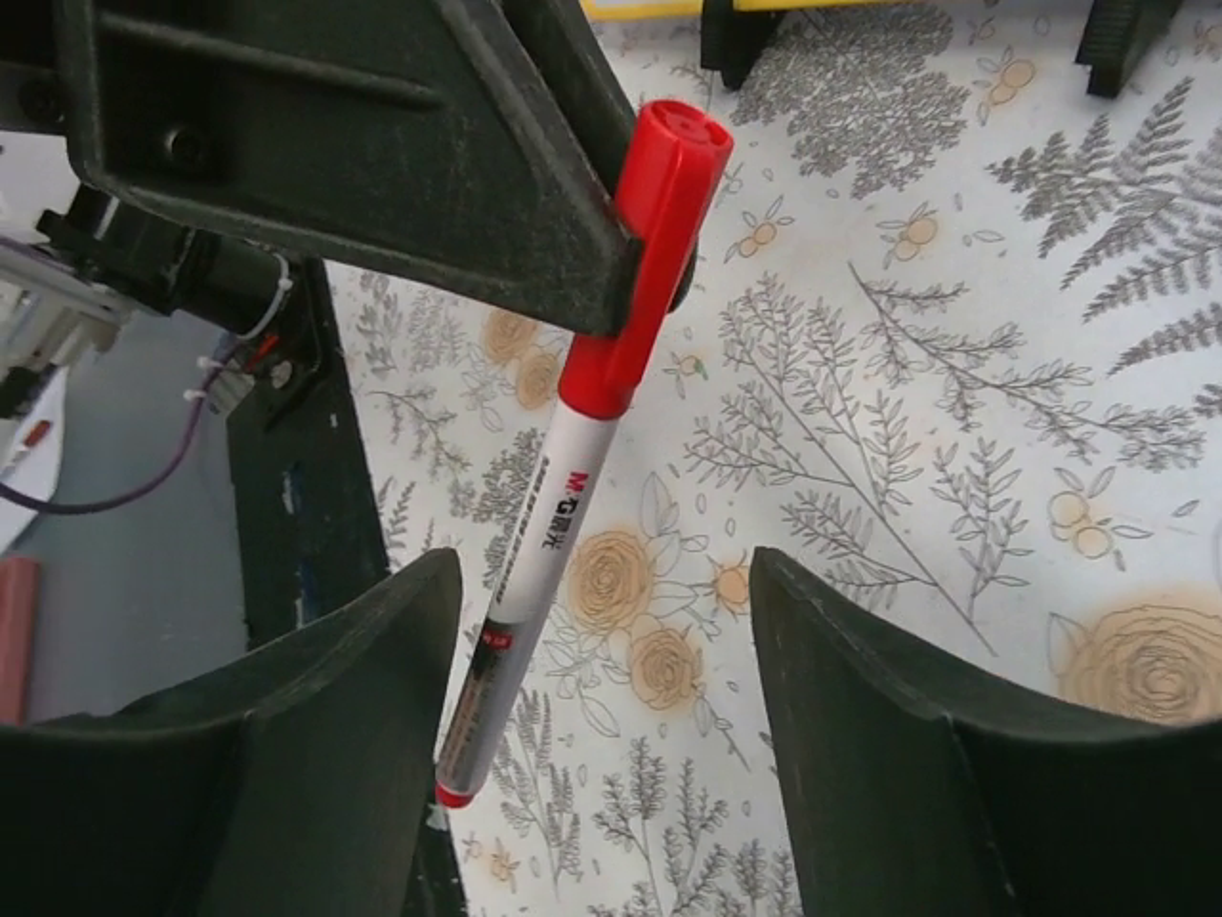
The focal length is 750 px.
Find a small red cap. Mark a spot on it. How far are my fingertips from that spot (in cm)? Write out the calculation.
Where the fingertips would meet: pixel (604, 563), depth ≈ 14.9 cm
Small red cap: pixel (680, 148), depth ≈ 8.9 cm
Ahead = object depth - fingertip depth = 8.9 - 14.9 = -6.0 cm
Right of the fingertips ≈ 1.0 cm
Down from the fingertips ≈ -5.7 cm
Straight-line distance = √(ahead² + right² + down²) = √((-6.0)² + 1.0² + (-5.7)²) = 8.3 cm
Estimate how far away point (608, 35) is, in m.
0.39
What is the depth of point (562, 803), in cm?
26.6
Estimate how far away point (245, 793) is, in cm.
6.5
